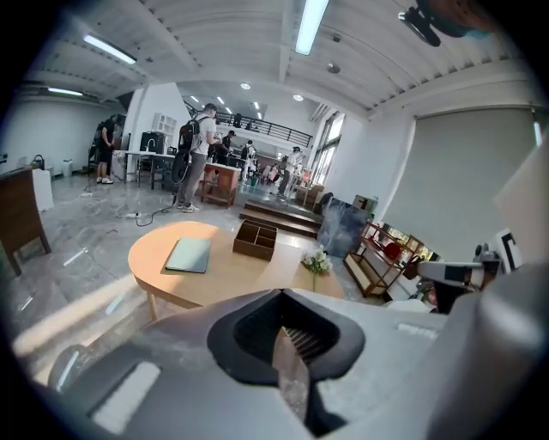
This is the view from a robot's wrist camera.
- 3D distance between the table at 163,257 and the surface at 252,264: 37.2 centimetres
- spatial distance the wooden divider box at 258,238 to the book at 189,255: 32.4 centimetres
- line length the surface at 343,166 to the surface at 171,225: 338.1 centimetres
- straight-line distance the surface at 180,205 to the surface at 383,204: 304.5 centimetres
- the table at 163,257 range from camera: 40.2 centimetres
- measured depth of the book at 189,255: 45.2 centimetres
